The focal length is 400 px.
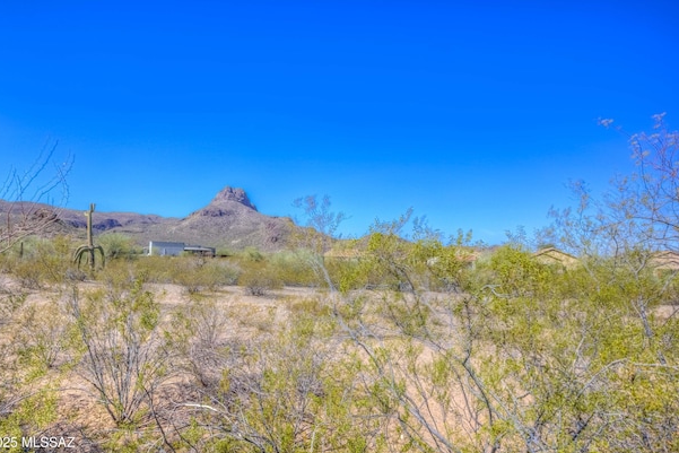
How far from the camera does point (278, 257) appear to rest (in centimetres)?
2587

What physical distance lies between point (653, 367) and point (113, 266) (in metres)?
17.3

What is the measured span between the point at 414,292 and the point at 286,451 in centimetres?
191

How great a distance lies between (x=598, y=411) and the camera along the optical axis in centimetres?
269

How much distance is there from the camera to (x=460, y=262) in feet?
13.2

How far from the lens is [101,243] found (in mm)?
25003

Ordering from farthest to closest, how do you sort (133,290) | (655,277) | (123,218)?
(123,218), (655,277), (133,290)

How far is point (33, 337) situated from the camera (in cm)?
584

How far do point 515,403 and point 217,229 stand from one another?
69142mm

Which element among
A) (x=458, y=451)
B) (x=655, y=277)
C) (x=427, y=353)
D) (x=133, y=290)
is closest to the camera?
(x=458, y=451)

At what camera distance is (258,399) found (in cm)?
416

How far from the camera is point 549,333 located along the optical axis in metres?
3.99

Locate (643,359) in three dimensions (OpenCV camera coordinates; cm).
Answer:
(229, 101, 301)

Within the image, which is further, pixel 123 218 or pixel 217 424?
pixel 123 218

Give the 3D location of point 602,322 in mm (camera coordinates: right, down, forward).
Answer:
(2683, 981, 4067)

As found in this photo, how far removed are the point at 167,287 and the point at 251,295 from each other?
3.71m

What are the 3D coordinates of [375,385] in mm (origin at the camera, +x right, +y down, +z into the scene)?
(319, 1413, 3531)

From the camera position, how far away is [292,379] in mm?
4269

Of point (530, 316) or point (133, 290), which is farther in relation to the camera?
point (133, 290)

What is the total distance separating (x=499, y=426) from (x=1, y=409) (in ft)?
14.6

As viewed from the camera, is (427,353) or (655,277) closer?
(655,277)

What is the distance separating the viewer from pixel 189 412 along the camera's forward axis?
4.65m

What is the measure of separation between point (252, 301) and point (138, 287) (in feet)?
32.2
